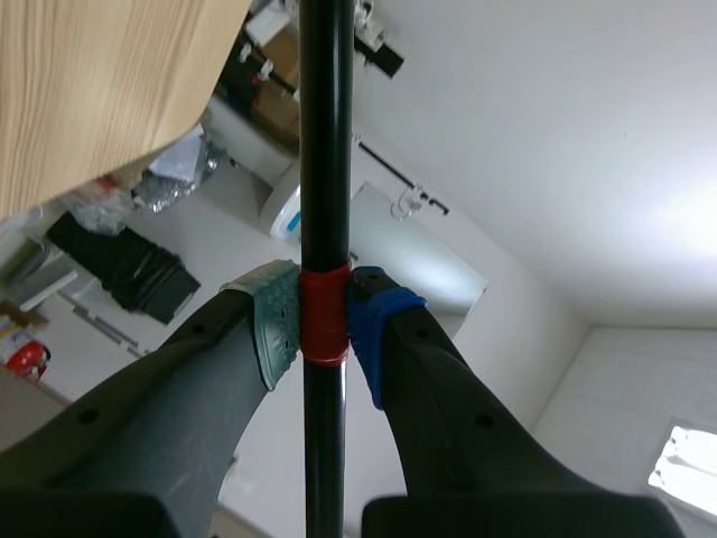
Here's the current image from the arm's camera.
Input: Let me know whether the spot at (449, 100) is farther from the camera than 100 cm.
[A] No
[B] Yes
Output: B
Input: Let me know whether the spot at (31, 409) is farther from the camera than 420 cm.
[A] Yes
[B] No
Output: B
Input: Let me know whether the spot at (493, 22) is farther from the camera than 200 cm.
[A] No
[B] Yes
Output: A
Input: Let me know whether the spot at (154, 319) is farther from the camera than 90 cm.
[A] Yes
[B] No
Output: A
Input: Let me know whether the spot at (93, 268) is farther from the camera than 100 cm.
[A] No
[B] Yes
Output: B
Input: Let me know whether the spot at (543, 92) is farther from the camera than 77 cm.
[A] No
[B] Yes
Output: B
